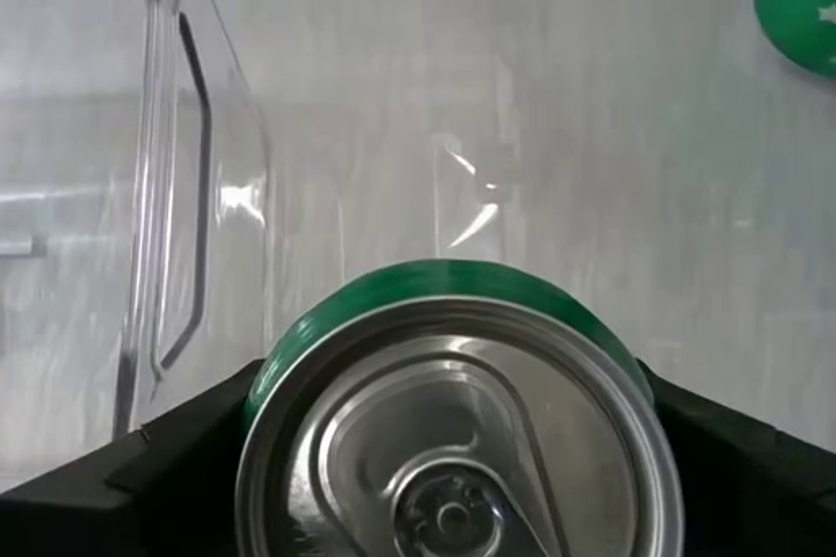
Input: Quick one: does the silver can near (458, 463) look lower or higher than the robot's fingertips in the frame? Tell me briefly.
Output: The silver can near (458, 463) is lower in the frame.
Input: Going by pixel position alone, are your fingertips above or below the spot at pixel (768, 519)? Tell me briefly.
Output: In the image, the fingertips are above the spot at pixel (768, 519).
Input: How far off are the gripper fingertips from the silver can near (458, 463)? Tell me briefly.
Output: The silver can near (458, 463) sits 38 millimeters from the gripper's fingertips.
